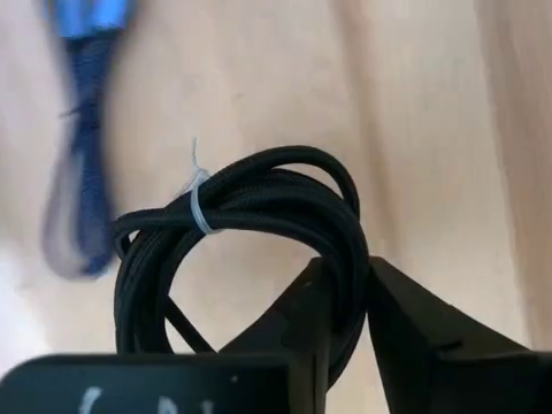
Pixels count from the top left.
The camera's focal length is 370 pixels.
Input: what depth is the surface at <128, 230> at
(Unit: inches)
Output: 4.3
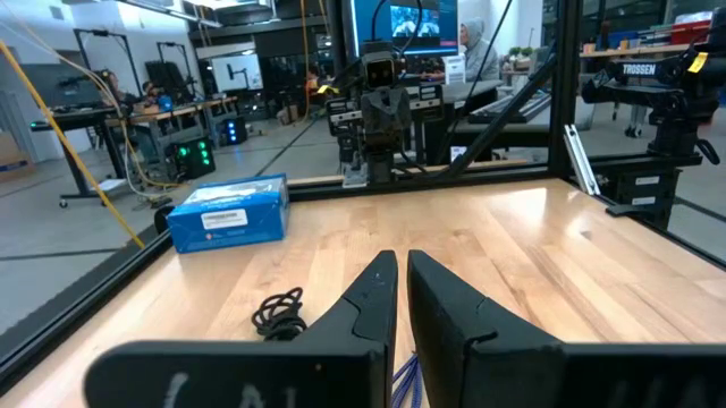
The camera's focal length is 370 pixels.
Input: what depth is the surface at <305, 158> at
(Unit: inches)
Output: 190.3
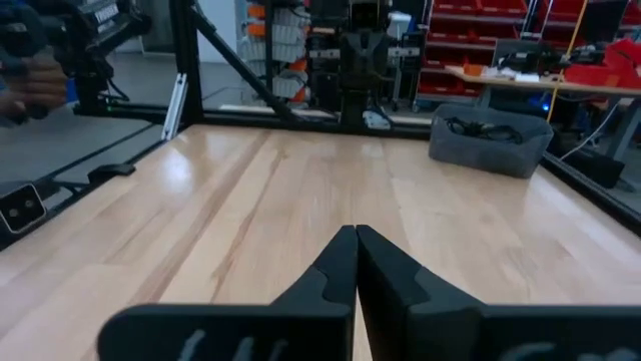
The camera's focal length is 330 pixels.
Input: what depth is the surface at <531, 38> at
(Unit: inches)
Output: 138.5
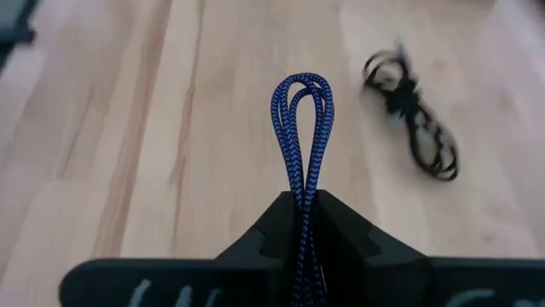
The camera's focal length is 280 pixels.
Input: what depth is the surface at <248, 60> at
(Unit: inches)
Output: 13.1
